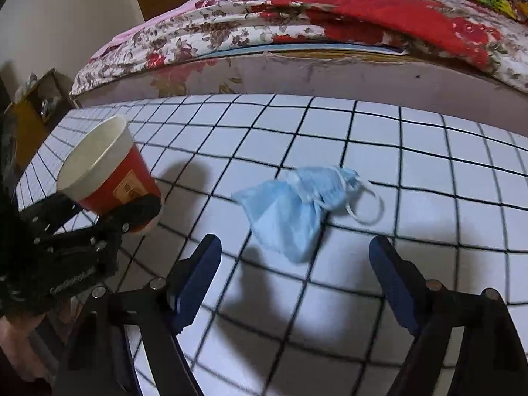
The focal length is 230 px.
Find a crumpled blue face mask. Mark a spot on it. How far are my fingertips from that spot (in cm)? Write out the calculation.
Where the fingertips would meet: pixel (296, 237), depth ≈ 12.9 cm
Crumpled blue face mask: pixel (296, 205), depth ≈ 12.5 cm
Ahead = object depth - fingertip depth = 12.5 - 12.9 = -0.4 cm
Right of the fingertips ≈ 0.0 cm
Down from the fingertips ≈ -2.0 cm
Distance = sqrt(ahead^2 + right^2 + down^2) = sqrt((-0.4)^2 + 0.0^2 + (-2.0)^2) = 2.0 cm
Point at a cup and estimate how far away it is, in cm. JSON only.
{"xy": [108, 172], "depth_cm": 10.7}
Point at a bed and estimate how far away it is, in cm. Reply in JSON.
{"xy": [329, 84], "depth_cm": 26.5}
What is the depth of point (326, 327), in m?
0.102
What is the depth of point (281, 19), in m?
0.239
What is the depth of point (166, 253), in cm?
14.3
